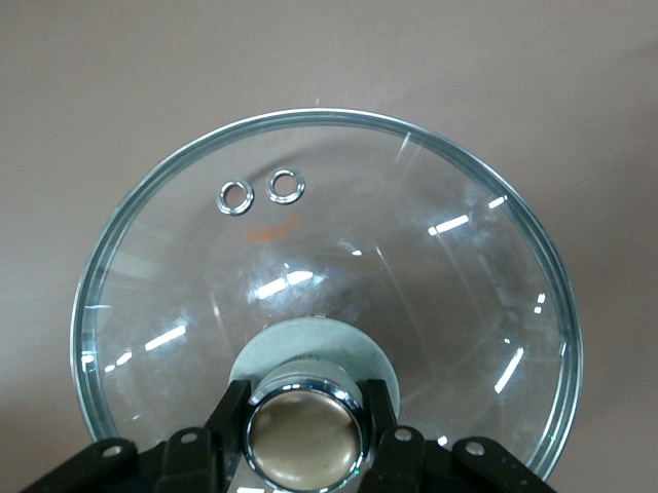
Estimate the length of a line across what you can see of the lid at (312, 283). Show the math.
Actual size ≈ 22.7 cm
Endpoints: (86, 268), (573, 302)
Size in the image = √((573 − 86)² + (302 − 268)²) = 488 px
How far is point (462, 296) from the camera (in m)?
0.217
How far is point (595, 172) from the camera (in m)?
0.234
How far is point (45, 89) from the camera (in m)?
0.254
